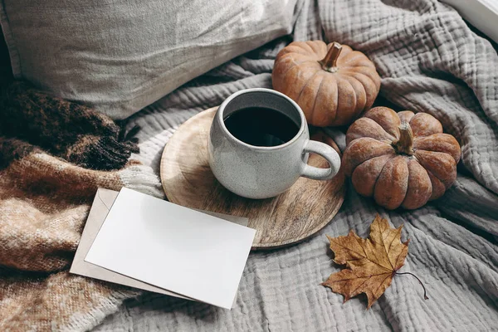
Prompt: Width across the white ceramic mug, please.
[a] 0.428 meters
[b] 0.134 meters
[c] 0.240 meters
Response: b

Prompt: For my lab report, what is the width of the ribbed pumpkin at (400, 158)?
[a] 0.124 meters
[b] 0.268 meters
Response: a

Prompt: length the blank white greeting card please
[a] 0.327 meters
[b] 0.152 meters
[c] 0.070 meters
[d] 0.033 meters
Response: b

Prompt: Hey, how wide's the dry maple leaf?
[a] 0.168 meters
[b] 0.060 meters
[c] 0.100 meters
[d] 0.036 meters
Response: c

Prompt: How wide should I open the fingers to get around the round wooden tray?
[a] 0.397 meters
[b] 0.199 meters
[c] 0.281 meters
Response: b

